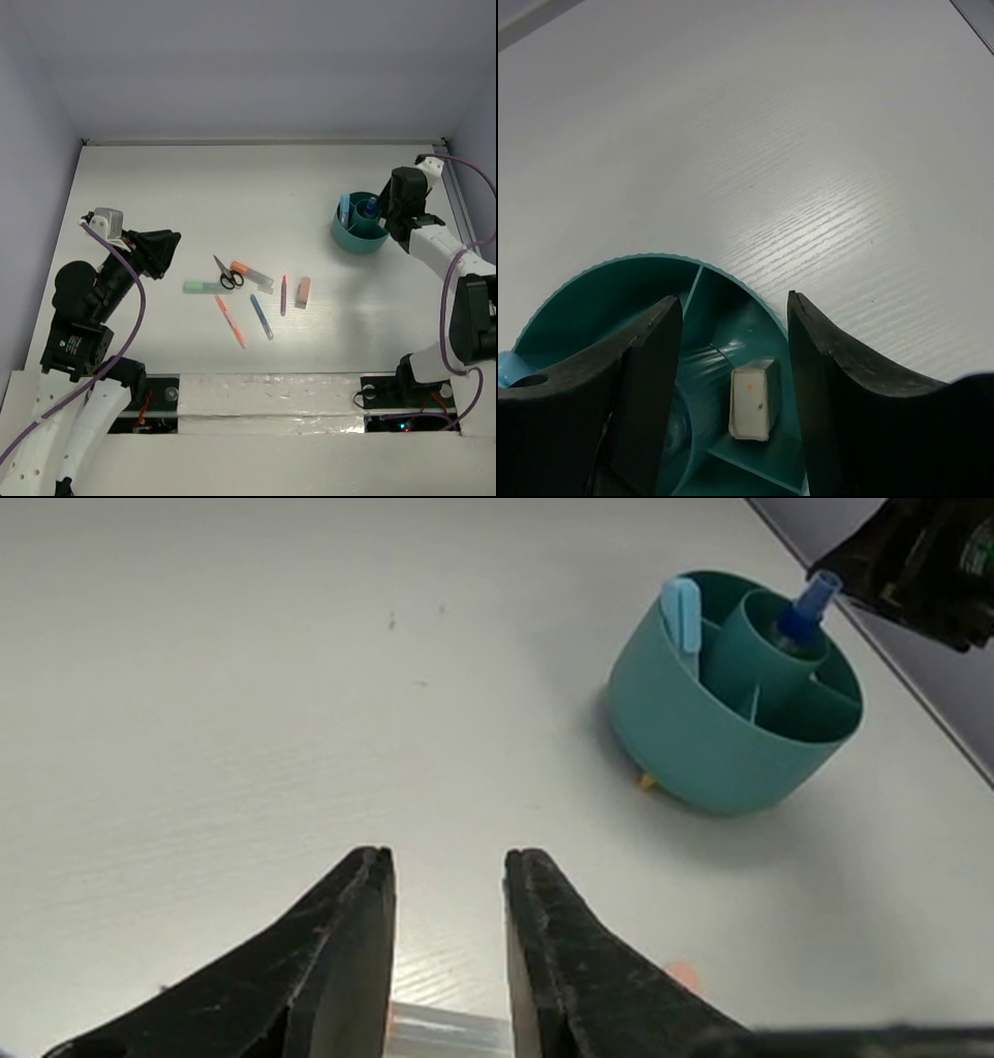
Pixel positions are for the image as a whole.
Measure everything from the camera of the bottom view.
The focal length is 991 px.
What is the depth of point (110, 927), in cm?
43.7
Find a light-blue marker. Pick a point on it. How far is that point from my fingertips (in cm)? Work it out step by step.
Where the fingertips would meet: at (445, 864), depth ≈ 14.9 cm
Light-blue marker: at (681, 609), depth ≈ 59.1 cm
Ahead = object depth − fingertip depth = 59.1 − 14.9 = 44.2 cm
Right of the fingertips ≈ 12.4 cm
Down from the fingertips ≈ -10.4 cm
Distance = √(ahead² + right² + down²) = √(44.2² + 12.4² + (-10.4)²) = 47.1 cm
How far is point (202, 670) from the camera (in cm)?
55.2
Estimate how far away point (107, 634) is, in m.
0.541
